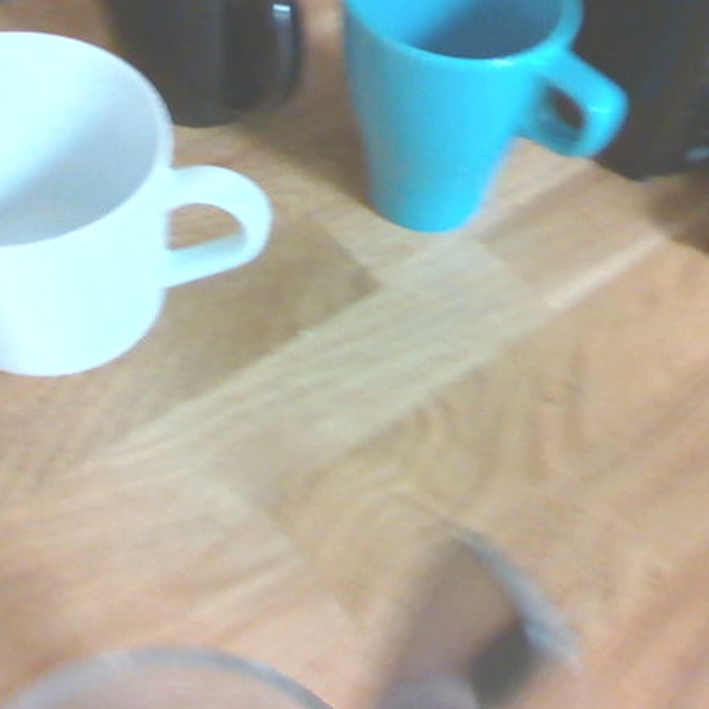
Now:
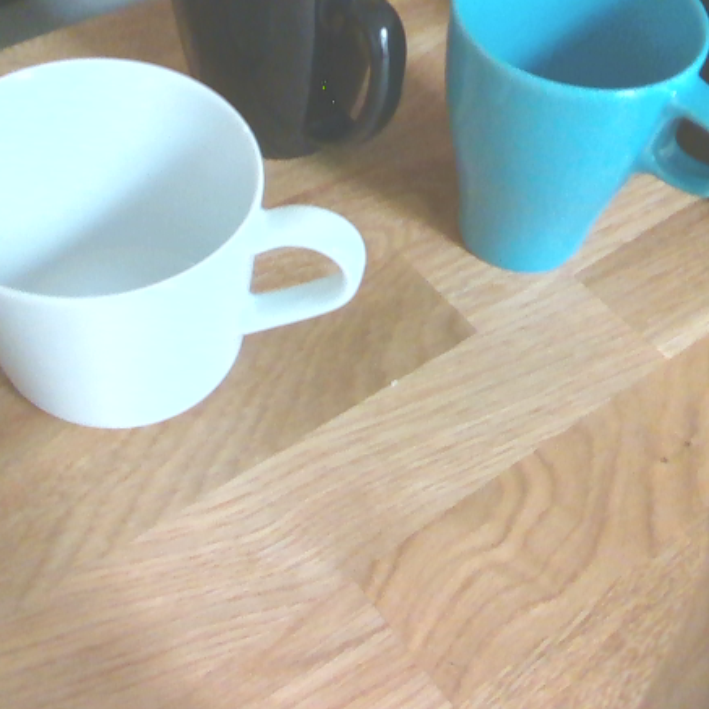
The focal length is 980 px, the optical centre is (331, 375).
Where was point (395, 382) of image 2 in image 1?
[307, 333]
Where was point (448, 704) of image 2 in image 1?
[348, 618]
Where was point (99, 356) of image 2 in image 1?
[25, 306]
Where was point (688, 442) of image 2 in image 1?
[574, 384]
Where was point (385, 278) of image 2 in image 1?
[300, 238]
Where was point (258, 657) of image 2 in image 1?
[177, 579]
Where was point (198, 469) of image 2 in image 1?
[123, 414]
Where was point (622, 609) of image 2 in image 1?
[507, 531]
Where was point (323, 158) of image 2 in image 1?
[243, 127]
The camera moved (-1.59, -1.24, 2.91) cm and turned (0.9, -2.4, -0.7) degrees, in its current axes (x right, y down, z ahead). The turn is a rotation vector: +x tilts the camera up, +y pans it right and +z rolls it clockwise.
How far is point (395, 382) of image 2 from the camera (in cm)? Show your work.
Match in image 1: (307, 333)
Lens distortion: small
Without the rotation = (307, 333) rotated by (-0.9, 2.4, 0.7) degrees = (348, 348)
Shift in x = 348 - 395 = -47 px
Pixels from centre = 348 - 331 = 17 px
Depth = (focal length * move right - pixels from centre * move ahead) / shift = (980 * (-1.59) - 17 * 2.91) / (-47) = (-1558.2 - 49.47) / (-47) = -1607.67 / (-47) = 34.2 cm
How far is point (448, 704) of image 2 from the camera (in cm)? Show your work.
Match in image 1: (348, 618)
Lens distortion: small
Without the rotation = (348, 618) rotated by (-0.9, 2.4, 0.7) degrees = (386, 635)
Shift in y = 635 - 704 = -69 px
Pixels from centre = 635 - 375 = 260 px
Depth = (focal length * move down - pixels from centre * move ahead) / shift = (980 * (-1.24) - 260 * 2.91) / (-69) = (-1215.2 - 756.6) / (-69) = -1971.8 / (-69) = 28.6 cm
